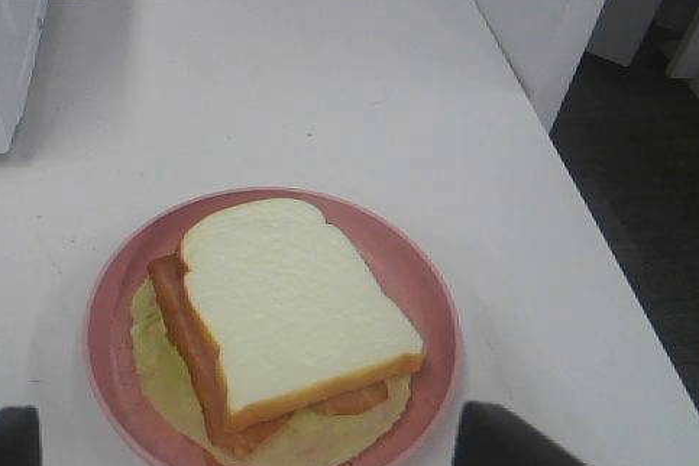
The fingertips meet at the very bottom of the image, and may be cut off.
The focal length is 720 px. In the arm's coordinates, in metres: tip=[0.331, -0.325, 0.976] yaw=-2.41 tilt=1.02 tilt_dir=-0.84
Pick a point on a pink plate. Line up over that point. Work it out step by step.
Pink plate: at (120, 385)
Going straight down, the gripper lands: below the picture
Offset right in the picture ≈ -0.061 m
Offset up in the picture ≈ 0.139 m
Picture right, in the arm's axes = (cos(yaw), sin(yaw)) = (cos(-2.41), sin(-2.41)) = (-0.744, -0.668)
Picture up, in the arm's axes = (-sin(yaw), cos(yaw)) = (0.668, -0.744)
Move = offset right × picture right + offset up × picture up = -0.061 × (-0.744, -0.668) + 0.139 × (0.668, -0.744) = (0.138, -0.063) m
Target = tip + move = (0.331, -0.325) + (0.138, -0.063) = (0.469, -0.388) m
Distance to move = √(0.138² + (-0.063)²) = 0.152 m
Lined up to begin with (within 0.02 m)? 0.152 ≥ 0.02, so no
